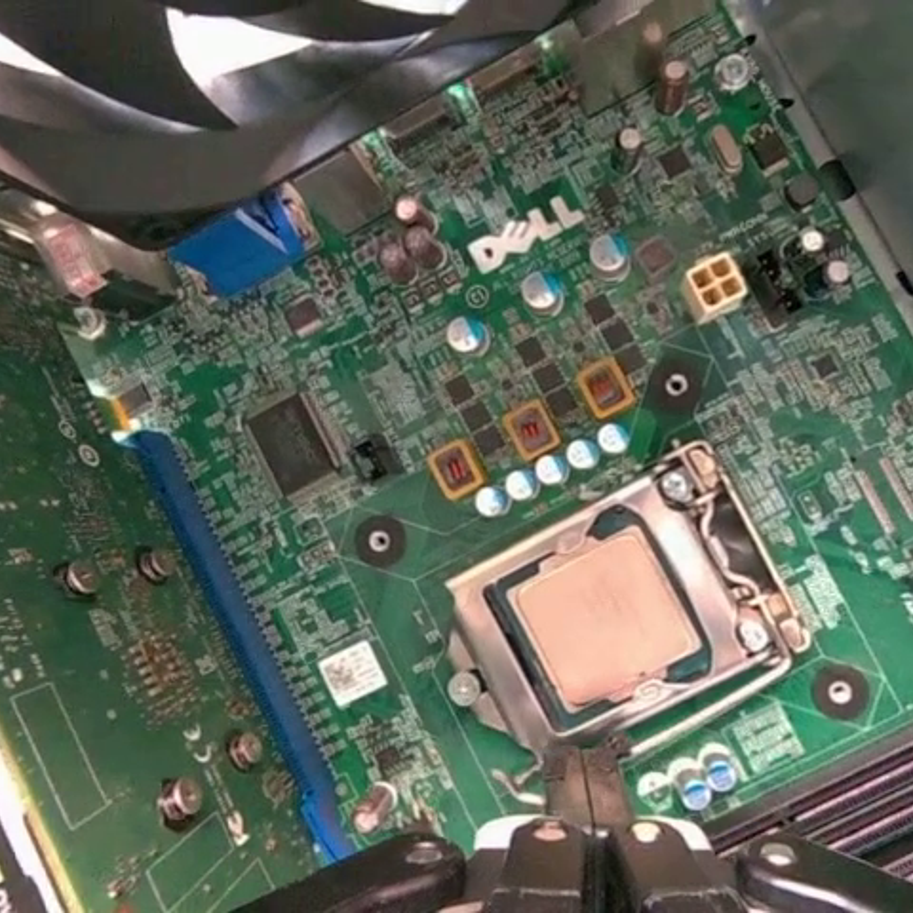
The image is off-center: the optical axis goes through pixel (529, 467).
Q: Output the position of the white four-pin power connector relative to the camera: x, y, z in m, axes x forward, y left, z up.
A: 0.155, -0.038, 0.036
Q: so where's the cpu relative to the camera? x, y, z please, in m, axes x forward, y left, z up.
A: 0.160, -0.015, -0.035
